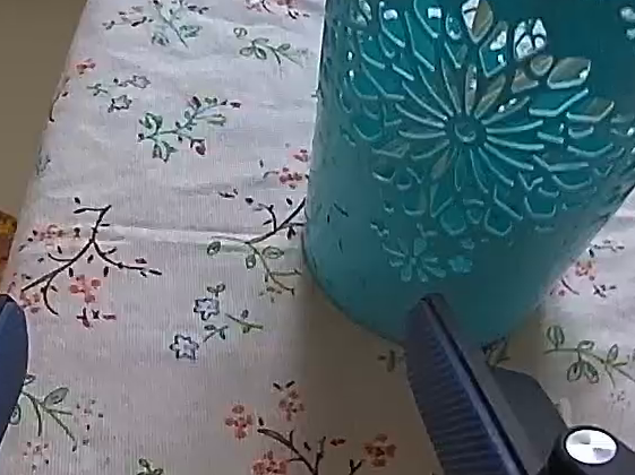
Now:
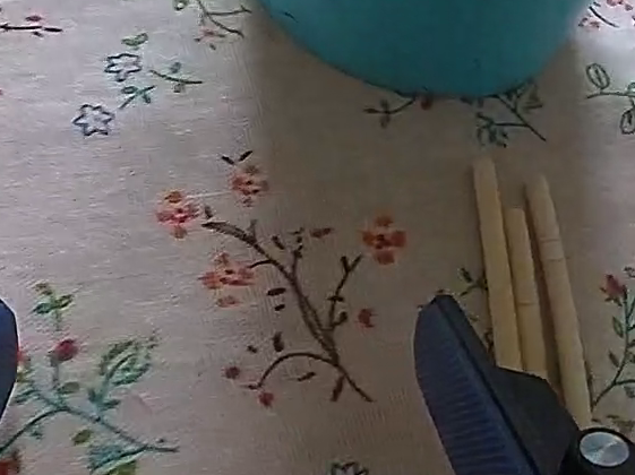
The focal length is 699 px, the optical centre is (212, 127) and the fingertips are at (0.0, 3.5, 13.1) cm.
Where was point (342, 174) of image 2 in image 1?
[356, 403]
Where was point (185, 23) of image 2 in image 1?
[253, 279]
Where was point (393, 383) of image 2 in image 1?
out of view
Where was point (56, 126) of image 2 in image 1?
[155, 348]
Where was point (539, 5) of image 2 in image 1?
[514, 289]
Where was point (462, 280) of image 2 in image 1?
out of view
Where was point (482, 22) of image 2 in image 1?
[470, 301]
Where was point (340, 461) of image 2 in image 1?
out of view
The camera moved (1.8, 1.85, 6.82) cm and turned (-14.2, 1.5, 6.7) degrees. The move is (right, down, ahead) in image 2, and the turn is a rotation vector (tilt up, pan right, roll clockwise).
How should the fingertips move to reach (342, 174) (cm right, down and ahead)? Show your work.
Same point in image 1: (356, 403)
Lens distortion: too large to triangulate
Depth by eye ≈ 15.7 cm
Right of the camera = (x − centre x) × depth ÷ focal length = (342 − 212) × 15.7 ÷ 699 = 2.9 cm
Down from the camera = (y − centre y) × depth ÷ focal length = (174 − 127) × 15.7 ÷ 699 = 1.1 cm
From the fingertips = (right, down, depth) − fingertips = (2.9, 1.1, 15.7) − (0.0, 3.5, 13.1) = (2.9, -2.4, 2.6) cm
Is that point where the fingertips would close? no
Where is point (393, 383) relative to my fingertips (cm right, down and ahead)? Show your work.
Same point in image 1: out of view, so can't triangulate
Depth by eye ≈ 12.8 cm
Right of the camera ≈ 3.6 cm
Down from the camera ≈ 5.1 cm
From the fingertips = (right, down, depth) − fingertips = (3.6, 5.1, 12.8) − (0.0, 3.5, 13.1) = (3.6, 1.6, -0.3) cm
Is that point where the fingertips would close? maybe
